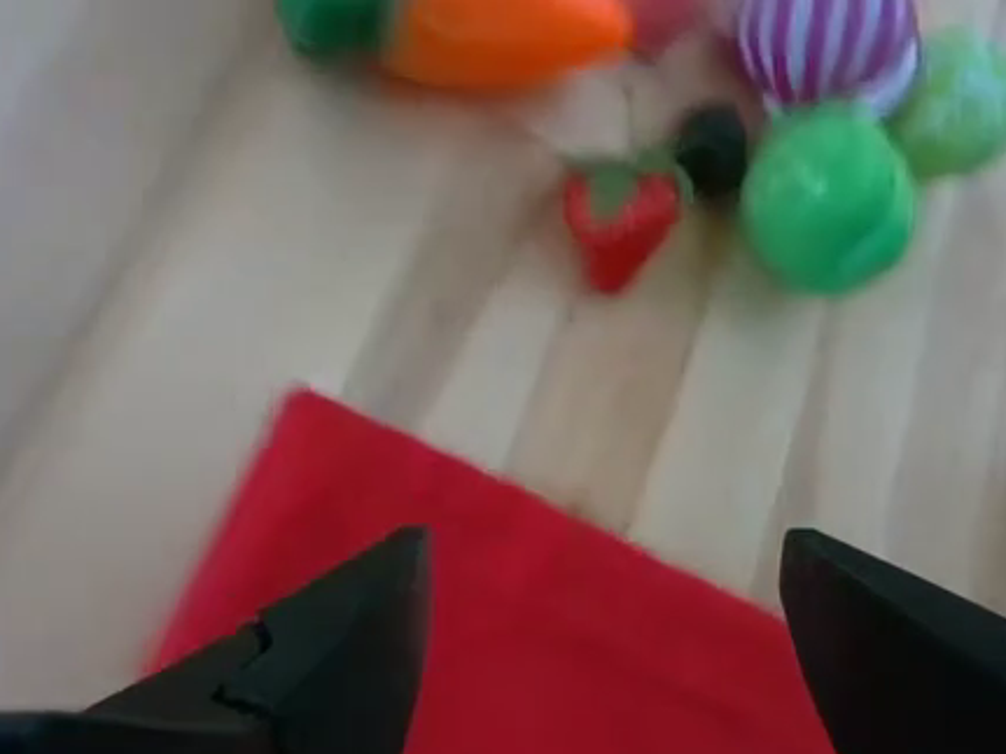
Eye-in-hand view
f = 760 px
> Guess how far the red cloth at column 615, row 724 is from the lens.
21.4 cm.
> Can the hand, opened 1 cm, get around the red strawberry at column 624, row 194? True or false?
False.
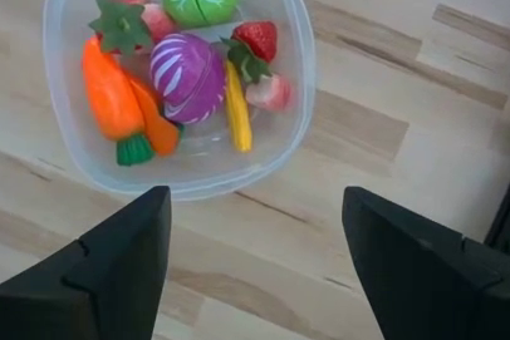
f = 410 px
> Guess how far the orange carrot at column 162, row 133 is from the lens.
27.7 cm.
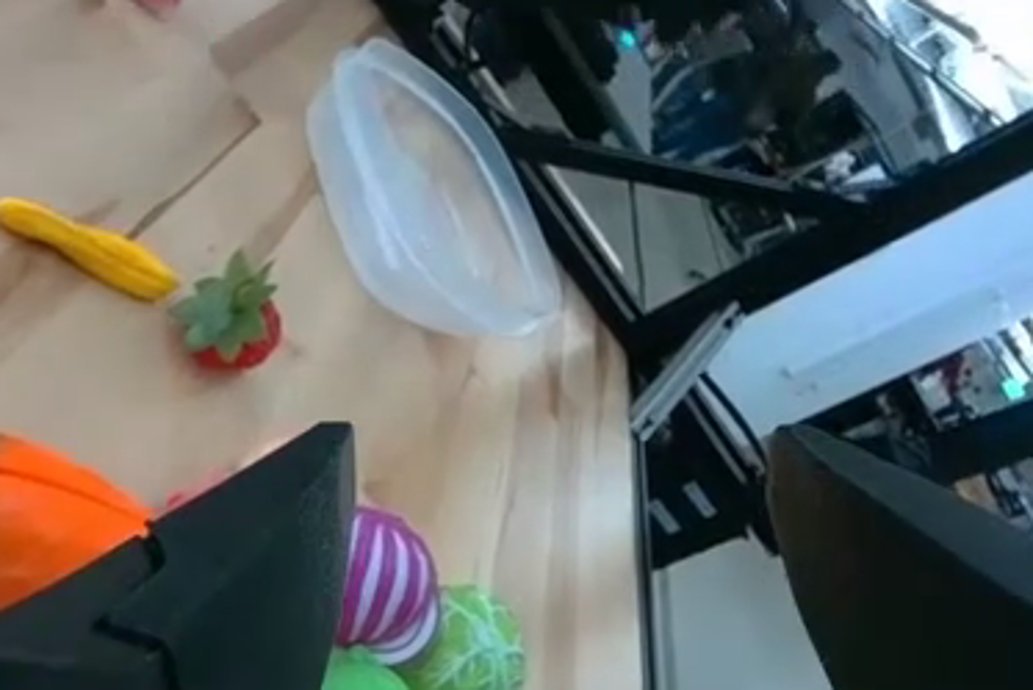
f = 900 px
> Guess how far the strawberry at column 228, row 320 is from the lens.
31.5 cm.
